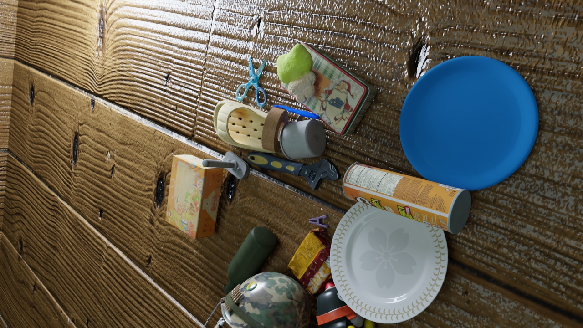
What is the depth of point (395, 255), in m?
0.779
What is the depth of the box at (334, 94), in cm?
87.5
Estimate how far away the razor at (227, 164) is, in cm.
104.4
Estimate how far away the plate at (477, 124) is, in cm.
70.8
